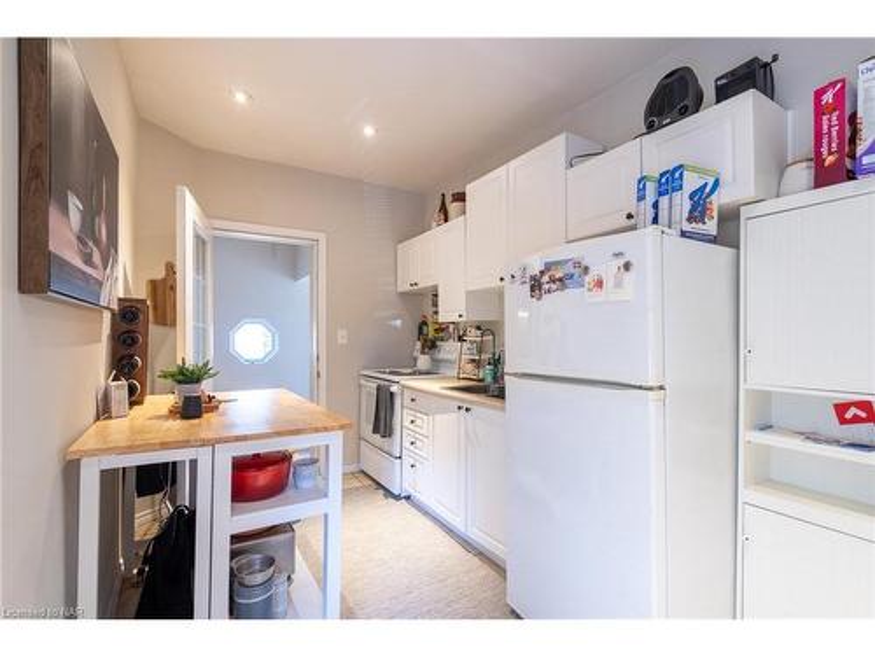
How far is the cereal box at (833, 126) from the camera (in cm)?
126.8
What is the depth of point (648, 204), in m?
1.536
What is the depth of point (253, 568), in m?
1.568
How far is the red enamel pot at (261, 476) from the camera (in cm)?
148.8
